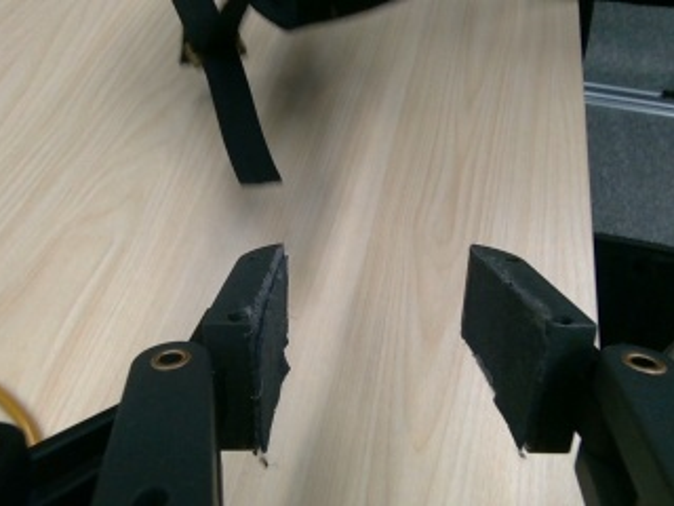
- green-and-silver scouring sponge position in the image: Not found
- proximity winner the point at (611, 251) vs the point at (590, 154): point at (611, 251)
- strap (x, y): (239, 117)
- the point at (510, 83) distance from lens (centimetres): 28.5
